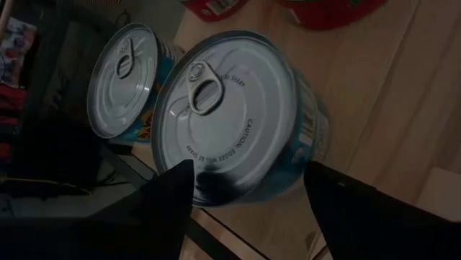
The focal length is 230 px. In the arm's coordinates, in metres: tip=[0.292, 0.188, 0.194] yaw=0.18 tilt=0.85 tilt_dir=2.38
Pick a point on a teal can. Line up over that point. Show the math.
Teal can: at (230, 118)
Going straight down, the gripper lands at: (253, 173)
Gap right in the picture ~ -0.002 m
Gap up in the picture ~ 0.023 m
Picture right, in the arm's axes = (cos(yaw), sin(yaw)) = (cos(0.18), sin(0.18)) = (0.984, 0.179)
Picture up, in the arm's axes = (-sin(yaw), cos(yaw)) = (-0.179, 0.984)
Move = gap right * picture right + gap up * picture up = -0.002 * (0.984, 0.179) + 0.023 * (-0.179, 0.984) = (-0.006, 0.022) m
Target = tip + move = (0.292, 0.188) + (-0.006, 0.022) = (0.286, 0.210) m
Distance to move = sqrt((-0.006)**2 + 0.022**2) = 0.023 m
Lined up before the move (within 0.02 m)? 0.023 >= 0.02, so no
